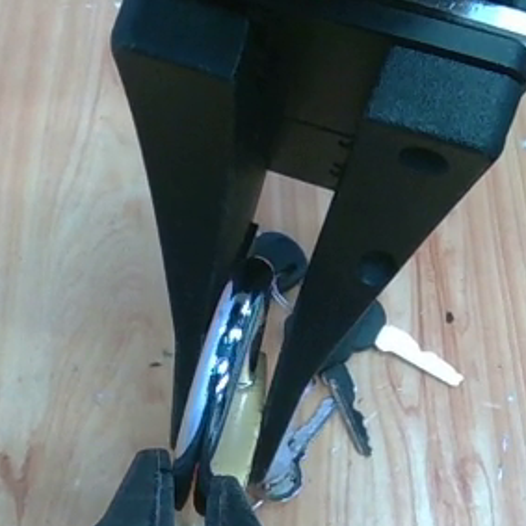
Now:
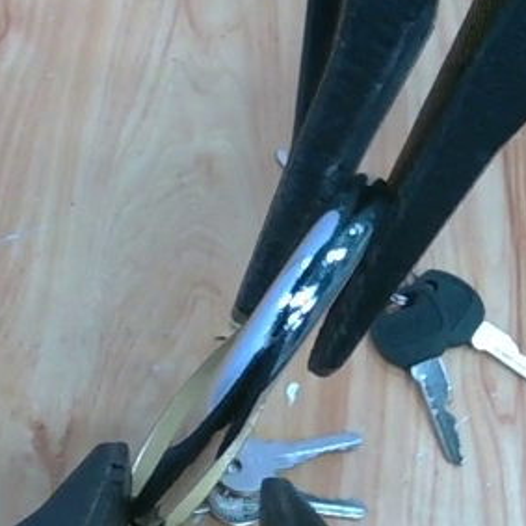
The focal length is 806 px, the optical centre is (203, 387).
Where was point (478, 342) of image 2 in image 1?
[382, 345]
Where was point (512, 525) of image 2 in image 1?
[418, 503]
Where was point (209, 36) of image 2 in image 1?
hidden
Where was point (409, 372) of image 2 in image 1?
[320, 378]
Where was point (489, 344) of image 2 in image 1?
[393, 345]
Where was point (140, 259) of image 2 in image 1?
[81, 301]
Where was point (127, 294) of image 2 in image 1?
[71, 334]
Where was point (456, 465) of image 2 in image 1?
[366, 456]
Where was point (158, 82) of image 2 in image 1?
[89, 140]
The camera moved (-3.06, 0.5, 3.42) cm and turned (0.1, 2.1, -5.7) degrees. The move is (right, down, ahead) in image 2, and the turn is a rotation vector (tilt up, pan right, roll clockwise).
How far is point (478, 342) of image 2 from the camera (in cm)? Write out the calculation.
Match in image 1: (382, 345)
Lens distortion: small
Corrected for the turn = (382, 345) rotated by (-0.1, -2.1, 5.7) degrees = (354, 363)
Disparity in x = 354 - 478 = -124 px
Pixels from centre = 354 - 203 = 151 px
Depth = (focal length × move right - pixels from centre × move ahead) / disparity = (806 × (-3.06) - 151 × 3.42) / (-124) = (-2466.36 - 516.42) / (-124) = -2982.78 / (-124) = 24.1 cm
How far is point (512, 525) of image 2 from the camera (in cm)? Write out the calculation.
Match in image 1: (418, 503)
Lens distortion: small
Corrected for the turn = (418, 503) rotated by (-0.1, -2.1, 5.7) degrees = (374, 523)
Disparity in x = 374 - 512 = -138 px
Pixels from centre = 374 - 203 = 171 px
Depth = (focal length × move right - pixels from centre × move ahead) / disparity = (806 × (-3.06) - 171 × 3.42) / (-138) = (-2466.36 - 584.82) / (-138) = -3051.18 / (-138) = 22.1 cm
